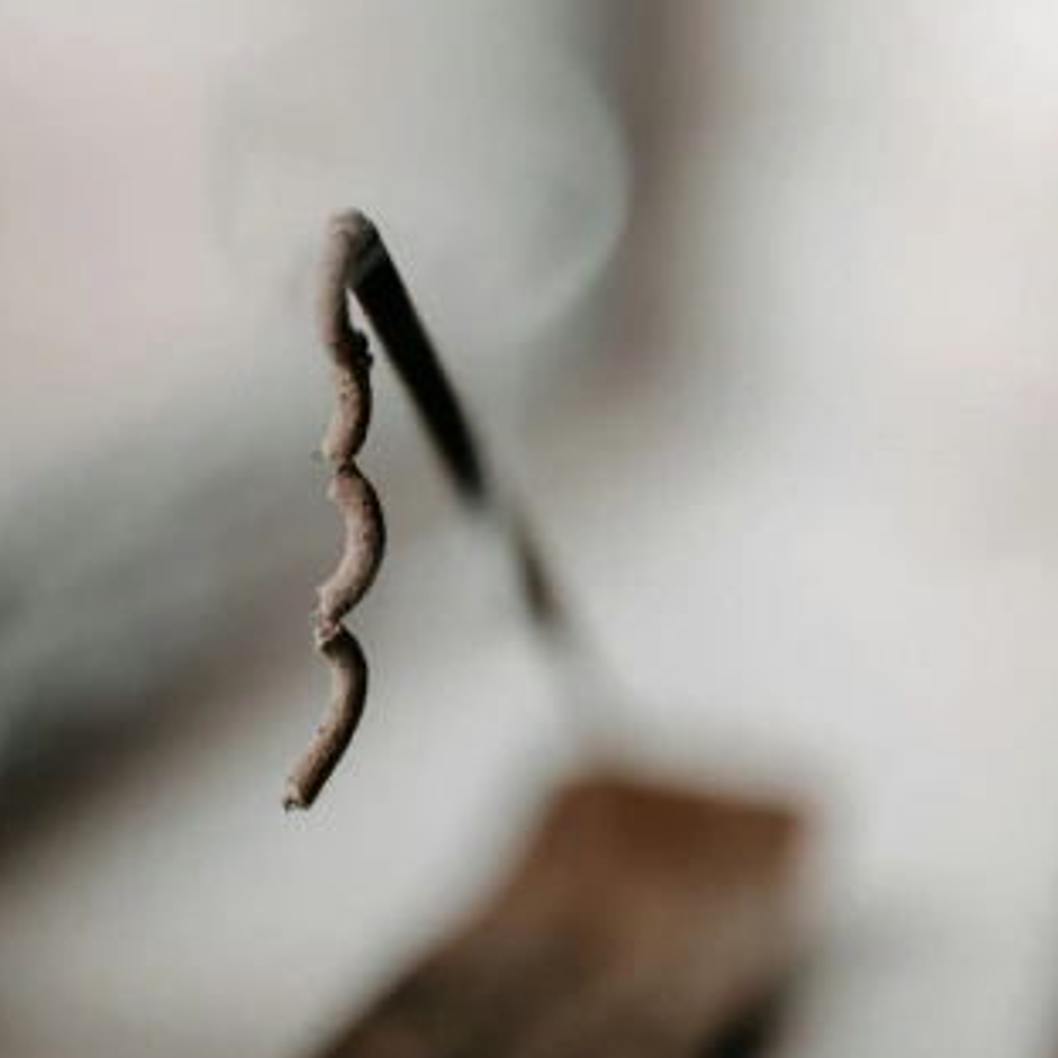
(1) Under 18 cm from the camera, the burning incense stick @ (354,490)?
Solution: nope
